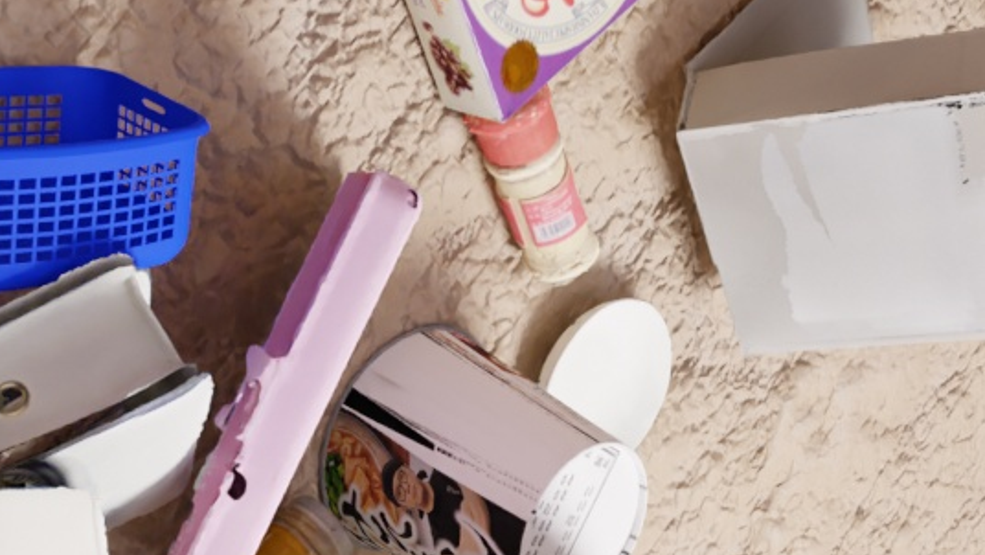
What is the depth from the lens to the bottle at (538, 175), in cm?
83.3
